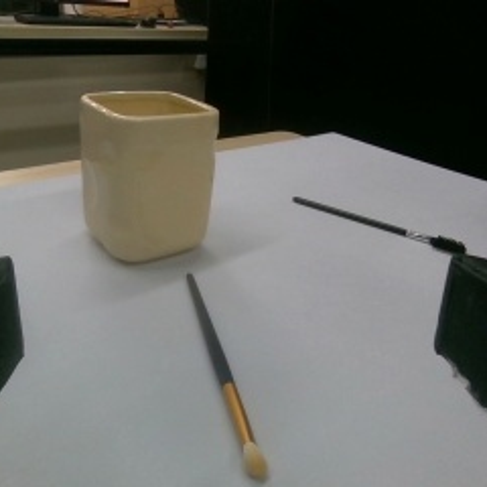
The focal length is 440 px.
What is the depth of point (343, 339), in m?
0.271
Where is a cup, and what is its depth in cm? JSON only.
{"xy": [147, 128], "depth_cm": 27.6}
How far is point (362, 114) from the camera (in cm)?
125.9
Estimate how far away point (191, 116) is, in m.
0.290
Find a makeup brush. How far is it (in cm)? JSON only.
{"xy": [254, 461], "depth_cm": 18.7}
